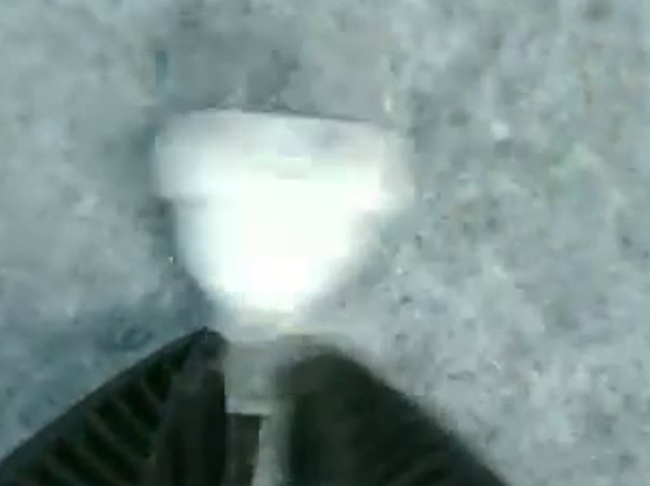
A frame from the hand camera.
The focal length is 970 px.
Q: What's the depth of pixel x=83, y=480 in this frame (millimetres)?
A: 100 millimetres
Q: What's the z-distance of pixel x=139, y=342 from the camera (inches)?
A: 5.0 inches
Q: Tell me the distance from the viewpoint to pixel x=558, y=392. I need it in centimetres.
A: 13.7 centimetres
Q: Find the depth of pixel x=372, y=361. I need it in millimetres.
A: 131 millimetres
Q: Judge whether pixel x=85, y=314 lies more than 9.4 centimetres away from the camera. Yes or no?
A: yes
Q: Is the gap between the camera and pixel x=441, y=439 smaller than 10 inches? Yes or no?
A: yes
